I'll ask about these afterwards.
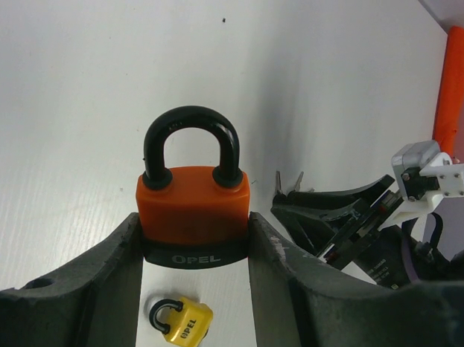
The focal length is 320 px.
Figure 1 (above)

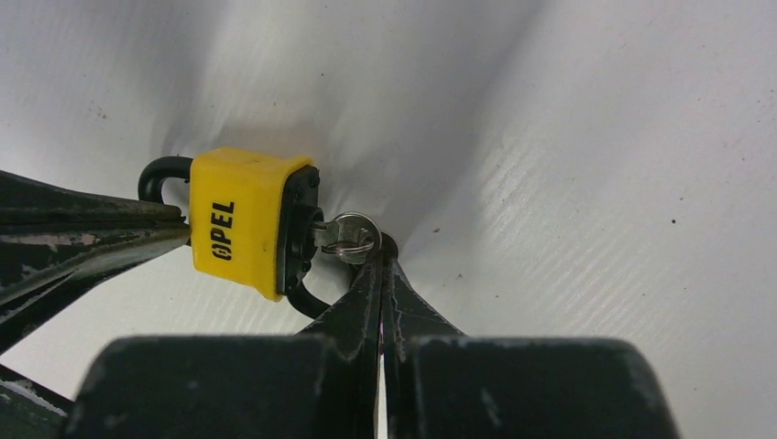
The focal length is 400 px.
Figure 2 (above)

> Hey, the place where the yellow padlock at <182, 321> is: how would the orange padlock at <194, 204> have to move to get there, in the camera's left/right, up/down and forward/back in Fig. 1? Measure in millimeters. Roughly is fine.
Left 17 mm; down 135 mm; forward 207 mm.
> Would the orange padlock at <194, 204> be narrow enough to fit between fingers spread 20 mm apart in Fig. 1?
No.
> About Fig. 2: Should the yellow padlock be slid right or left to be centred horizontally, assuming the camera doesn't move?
Right.
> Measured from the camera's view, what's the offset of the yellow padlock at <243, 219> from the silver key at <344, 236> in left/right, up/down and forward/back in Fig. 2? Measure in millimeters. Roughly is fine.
Left 30 mm; up 6 mm; back 21 mm.
